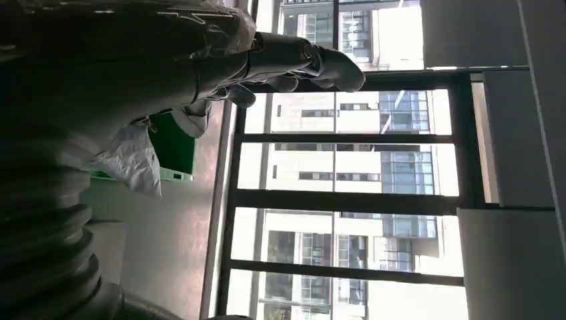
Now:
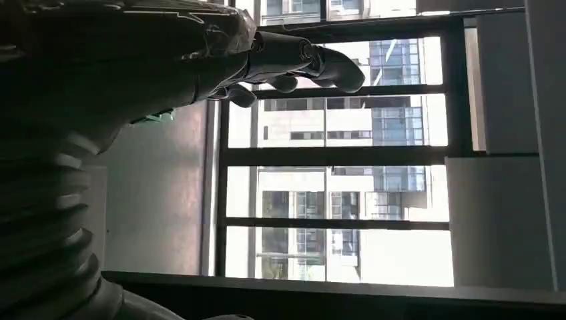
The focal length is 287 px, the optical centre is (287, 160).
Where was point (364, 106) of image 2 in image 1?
[373, 149]
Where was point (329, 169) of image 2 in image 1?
[337, 212]
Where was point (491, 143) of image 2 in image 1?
[504, 195]
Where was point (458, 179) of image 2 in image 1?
[471, 231]
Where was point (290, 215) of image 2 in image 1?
[296, 258]
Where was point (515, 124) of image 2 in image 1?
[528, 177]
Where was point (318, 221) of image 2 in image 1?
[325, 268]
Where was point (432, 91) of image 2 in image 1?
[442, 141]
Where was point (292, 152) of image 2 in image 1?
[300, 195]
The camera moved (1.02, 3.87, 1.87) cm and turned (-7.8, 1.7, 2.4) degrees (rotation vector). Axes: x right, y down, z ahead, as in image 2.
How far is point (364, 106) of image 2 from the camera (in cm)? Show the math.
Match in image 1: (373, 149)
Lens distortion: small
Without the rotation = (373, 149) rotated by (7.8, -1.7, -2.4) degrees = (364, 106)
Shift in x = 364 - 364 = 0 px, too small to triangulate
Depth ≈ 259.8 cm
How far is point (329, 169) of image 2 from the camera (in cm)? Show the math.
Match in image 1: (337, 212)
Lens distortion: small
Without the rotation = (337, 212) rotated by (7.8, -1.7, -2.4) degrees = (329, 170)
Shift in y = 170 - 169 = 1 px, too small to triangulate
Depth ≈ 257.7 cm
